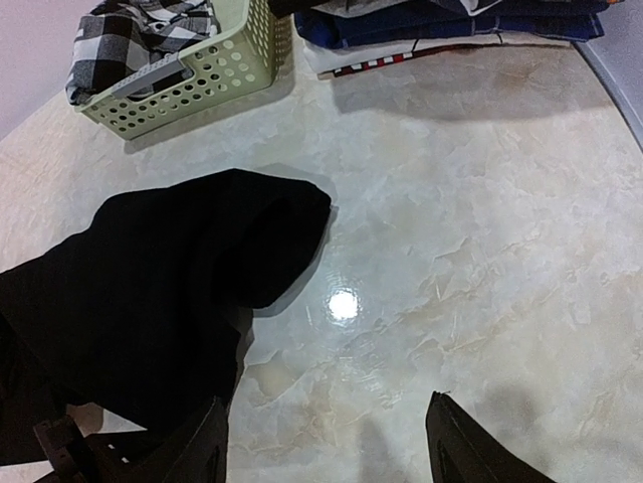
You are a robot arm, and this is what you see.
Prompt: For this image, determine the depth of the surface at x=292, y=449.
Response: around 0.199m

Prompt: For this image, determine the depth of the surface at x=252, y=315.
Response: around 0.239m

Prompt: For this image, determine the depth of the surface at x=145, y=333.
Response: around 0.204m

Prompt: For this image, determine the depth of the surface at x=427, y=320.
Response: around 0.207m

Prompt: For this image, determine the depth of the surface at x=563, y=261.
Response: around 0.194m

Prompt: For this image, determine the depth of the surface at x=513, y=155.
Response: around 0.227m

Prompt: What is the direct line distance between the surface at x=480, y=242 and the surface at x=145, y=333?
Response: around 0.234m

